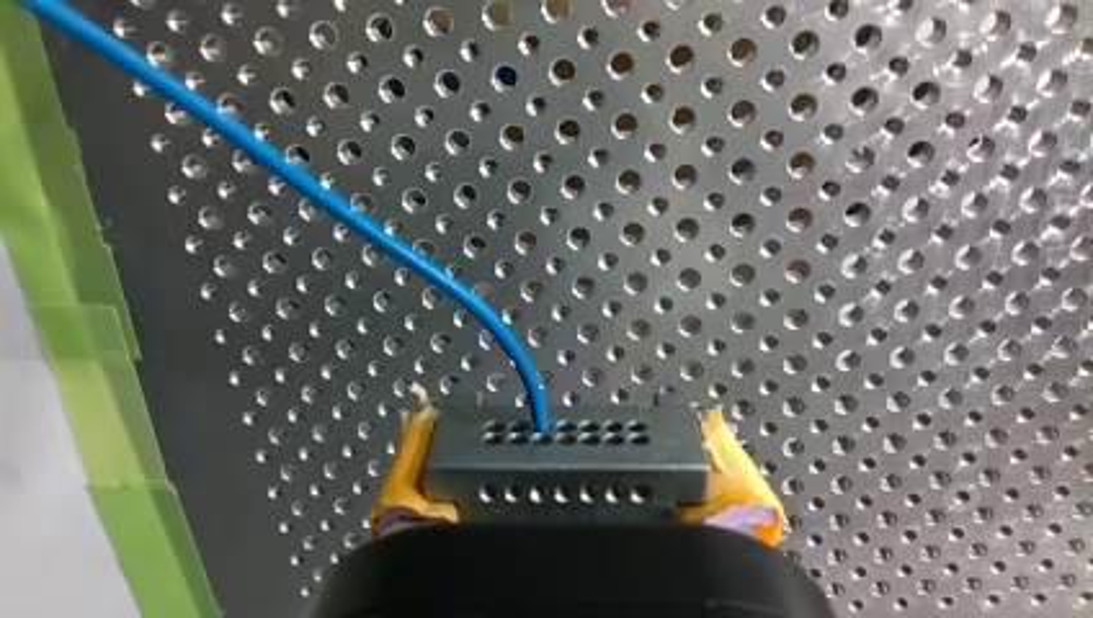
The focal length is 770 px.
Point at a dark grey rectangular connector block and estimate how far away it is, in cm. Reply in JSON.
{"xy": [617, 467], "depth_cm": 11.2}
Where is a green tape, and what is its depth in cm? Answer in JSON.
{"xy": [63, 258], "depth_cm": 31.2}
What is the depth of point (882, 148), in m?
0.270
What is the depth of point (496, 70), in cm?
26.9
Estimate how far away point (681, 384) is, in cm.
31.8
